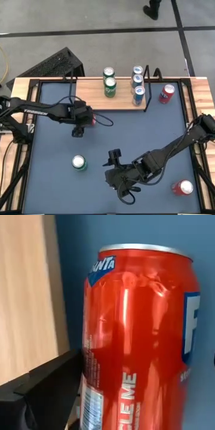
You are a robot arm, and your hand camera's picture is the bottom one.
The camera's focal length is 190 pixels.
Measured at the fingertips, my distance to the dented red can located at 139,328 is 3.7 centimeters.
